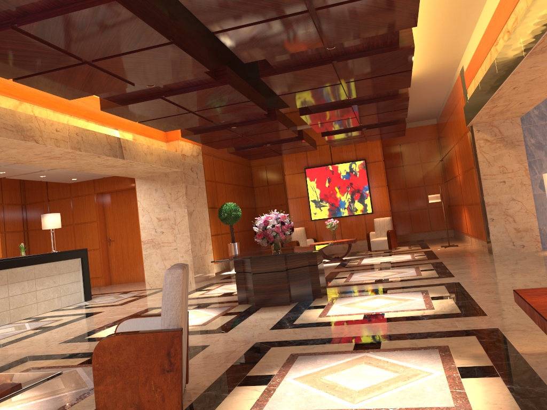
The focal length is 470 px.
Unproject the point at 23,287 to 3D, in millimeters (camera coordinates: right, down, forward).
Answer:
(-4621, 1873, 8740)

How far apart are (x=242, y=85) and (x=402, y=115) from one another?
4.73 meters

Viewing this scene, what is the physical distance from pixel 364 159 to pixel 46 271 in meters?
9.62

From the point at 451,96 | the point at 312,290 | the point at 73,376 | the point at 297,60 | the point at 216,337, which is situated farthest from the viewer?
the point at 451,96

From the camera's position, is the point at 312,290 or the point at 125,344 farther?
the point at 312,290

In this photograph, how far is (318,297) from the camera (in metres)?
7.03

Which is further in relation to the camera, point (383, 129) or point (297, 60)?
point (383, 129)

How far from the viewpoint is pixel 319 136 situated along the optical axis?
15501mm

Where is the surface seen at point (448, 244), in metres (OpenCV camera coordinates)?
(4.66, 1.57, 12.62)

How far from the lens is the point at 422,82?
11.6 metres

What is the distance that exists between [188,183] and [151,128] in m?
1.64

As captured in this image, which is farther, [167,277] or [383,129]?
[383,129]

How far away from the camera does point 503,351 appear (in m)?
3.60

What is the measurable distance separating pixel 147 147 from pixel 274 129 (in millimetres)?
2825

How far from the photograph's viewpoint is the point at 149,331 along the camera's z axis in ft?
9.96

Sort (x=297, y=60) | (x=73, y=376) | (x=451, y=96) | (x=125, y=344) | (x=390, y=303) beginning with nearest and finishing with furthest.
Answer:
(x=125, y=344) < (x=73, y=376) < (x=390, y=303) < (x=297, y=60) < (x=451, y=96)

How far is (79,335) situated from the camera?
6400 mm

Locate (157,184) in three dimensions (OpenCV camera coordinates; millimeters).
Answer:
(-2862, -40, 11662)

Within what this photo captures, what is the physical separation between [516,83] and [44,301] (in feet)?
29.8

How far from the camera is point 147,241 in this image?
11.7m

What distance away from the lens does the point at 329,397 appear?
122 inches

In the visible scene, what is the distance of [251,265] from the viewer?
6901 mm

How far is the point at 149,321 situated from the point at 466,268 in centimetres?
640
